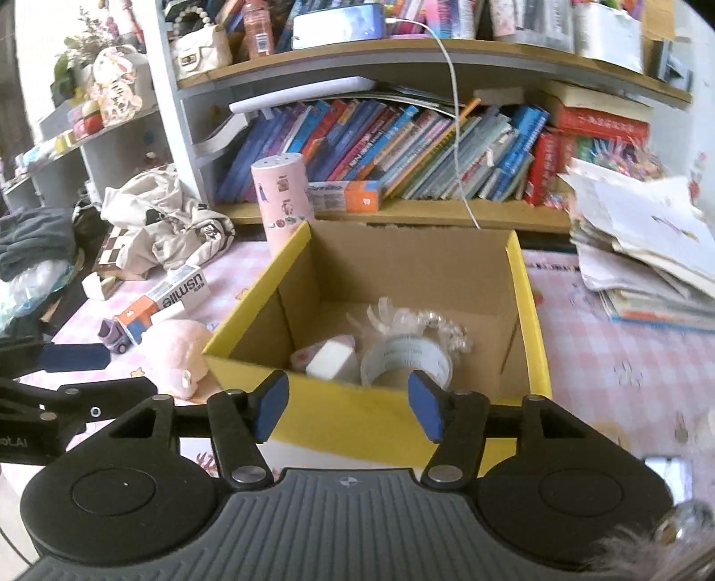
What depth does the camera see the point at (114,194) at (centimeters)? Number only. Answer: 51.5
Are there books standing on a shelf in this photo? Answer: Yes, a row of books stands on the shelf at the back of the desk.
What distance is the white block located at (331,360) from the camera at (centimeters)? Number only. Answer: 30.0
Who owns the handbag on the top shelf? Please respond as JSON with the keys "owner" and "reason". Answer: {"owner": null, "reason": "The photo does not show who owns the handbag."}
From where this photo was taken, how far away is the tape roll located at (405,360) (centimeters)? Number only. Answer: 34.0
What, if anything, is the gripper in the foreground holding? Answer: The gripper does not appear to be holding anything, as its blue-tipped fingers are spread apart.
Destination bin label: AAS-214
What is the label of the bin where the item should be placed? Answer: AAS-214
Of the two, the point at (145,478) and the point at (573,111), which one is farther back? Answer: point at (573,111)
